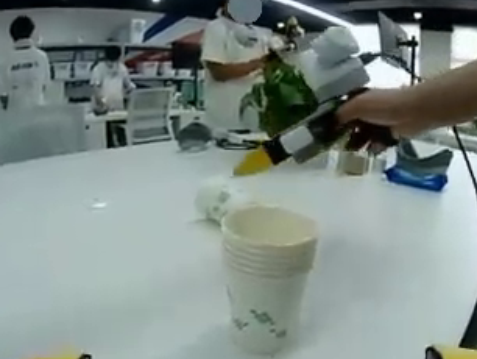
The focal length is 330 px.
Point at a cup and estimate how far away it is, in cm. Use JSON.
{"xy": [265, 319], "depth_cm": 23.9}
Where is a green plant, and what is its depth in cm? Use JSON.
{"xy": [282, 100], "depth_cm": 83.6}
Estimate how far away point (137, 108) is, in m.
2.887
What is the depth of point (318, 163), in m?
0.959
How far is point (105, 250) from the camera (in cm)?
41.3
